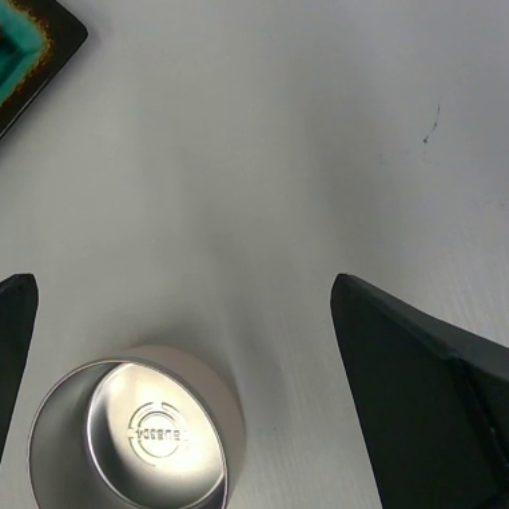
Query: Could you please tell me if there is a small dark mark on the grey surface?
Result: Yes, there is a small dark mark on the grey surface.
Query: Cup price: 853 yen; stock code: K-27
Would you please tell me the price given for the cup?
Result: 853 yen
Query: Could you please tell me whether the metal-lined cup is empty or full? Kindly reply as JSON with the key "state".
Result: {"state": "empty"}
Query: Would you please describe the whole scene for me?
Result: A round, metal-lined cup with a pale outside stands on a plain grey surface at the lower left. The corner of a dark-edged item with a teal-green inside shows at the upper left. Two black gripper fingers reach in from the left and right sides.
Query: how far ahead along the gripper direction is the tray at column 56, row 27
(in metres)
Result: about 0.251 m
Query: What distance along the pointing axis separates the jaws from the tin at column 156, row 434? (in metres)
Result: about 0.028 m
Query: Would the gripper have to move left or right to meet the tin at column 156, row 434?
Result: left
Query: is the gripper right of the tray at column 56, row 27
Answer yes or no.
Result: yes
